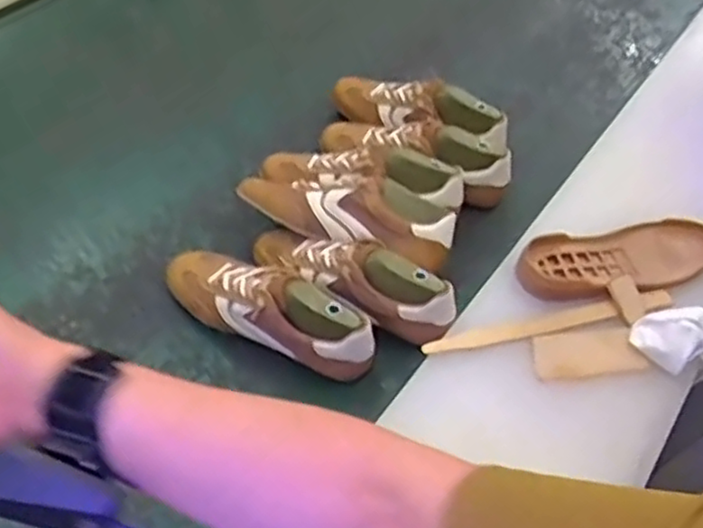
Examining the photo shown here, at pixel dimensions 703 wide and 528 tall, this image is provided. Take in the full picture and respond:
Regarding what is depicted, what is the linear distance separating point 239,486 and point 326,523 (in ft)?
0.16

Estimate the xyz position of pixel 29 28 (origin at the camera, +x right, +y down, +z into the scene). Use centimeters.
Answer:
(-49.7, -36.2, 115.3)

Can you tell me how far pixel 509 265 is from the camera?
794 mm

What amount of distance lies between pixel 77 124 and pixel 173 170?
0.600ft

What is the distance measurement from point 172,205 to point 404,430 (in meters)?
0.45

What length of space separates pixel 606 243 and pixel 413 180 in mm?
253

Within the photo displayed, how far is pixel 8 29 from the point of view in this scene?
1.15m

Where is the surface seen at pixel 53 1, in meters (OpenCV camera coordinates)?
(-0.475, -0.418, 1.194)

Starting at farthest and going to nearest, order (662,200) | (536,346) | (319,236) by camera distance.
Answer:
(662,200)
(319,236)
(536,346)

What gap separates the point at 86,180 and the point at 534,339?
24.40 inches

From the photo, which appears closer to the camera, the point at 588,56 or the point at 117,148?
the point at 117,148

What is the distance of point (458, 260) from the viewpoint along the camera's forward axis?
0.87 m

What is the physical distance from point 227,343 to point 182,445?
1.428 ft

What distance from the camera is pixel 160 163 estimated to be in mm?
1020

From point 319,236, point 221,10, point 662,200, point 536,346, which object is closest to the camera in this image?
point 536,346

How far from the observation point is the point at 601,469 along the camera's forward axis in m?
0.67

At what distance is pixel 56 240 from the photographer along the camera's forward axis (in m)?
0.86

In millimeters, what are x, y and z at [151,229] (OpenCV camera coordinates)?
(-249, -41, 900)

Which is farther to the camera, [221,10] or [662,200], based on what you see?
[662,200]

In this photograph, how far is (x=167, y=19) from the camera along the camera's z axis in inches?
46.94

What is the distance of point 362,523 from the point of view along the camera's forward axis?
0.34m

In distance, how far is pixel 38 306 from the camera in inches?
31.60

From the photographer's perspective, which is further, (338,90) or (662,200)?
(662,200)
